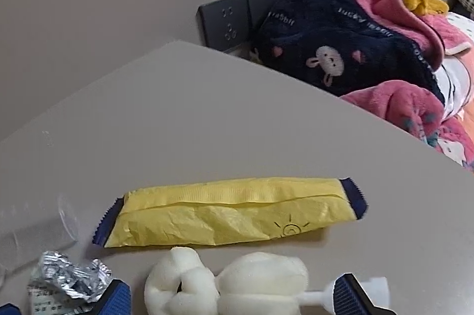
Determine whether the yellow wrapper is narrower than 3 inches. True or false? true
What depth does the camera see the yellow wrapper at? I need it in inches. Around 7 inches.
